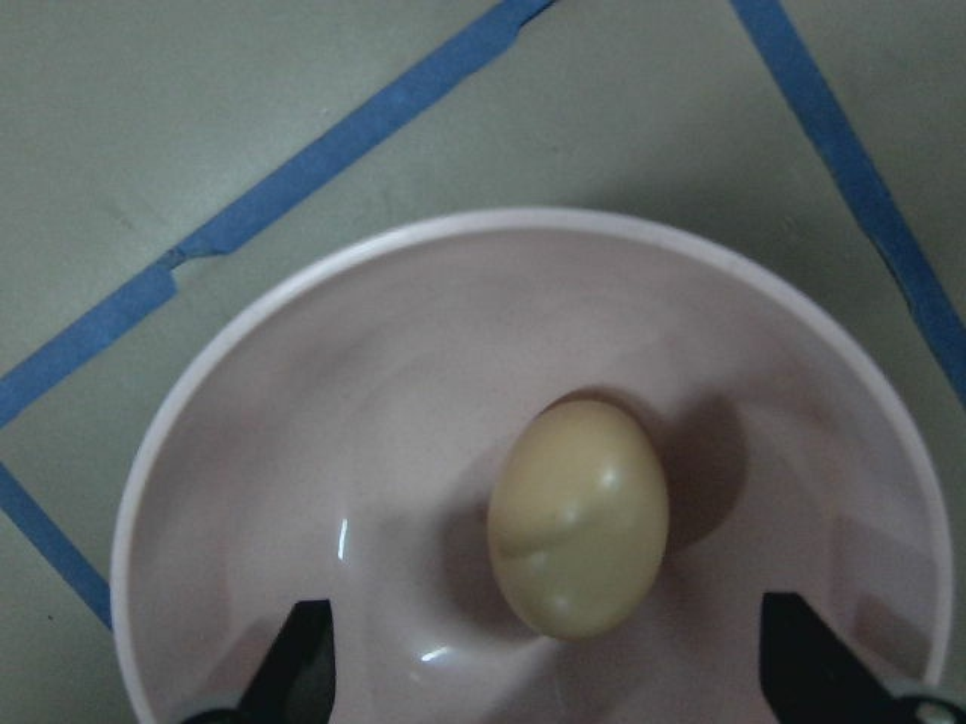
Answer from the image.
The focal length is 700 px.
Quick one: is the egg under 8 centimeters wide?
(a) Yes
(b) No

a

